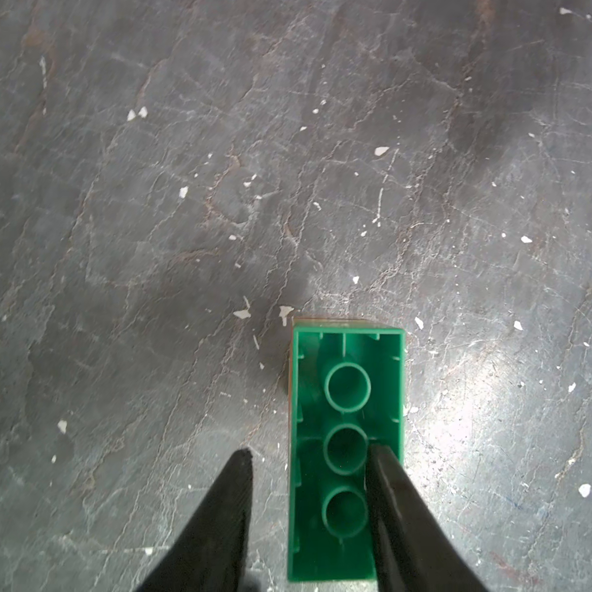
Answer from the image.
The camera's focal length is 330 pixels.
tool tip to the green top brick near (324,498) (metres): 0.008
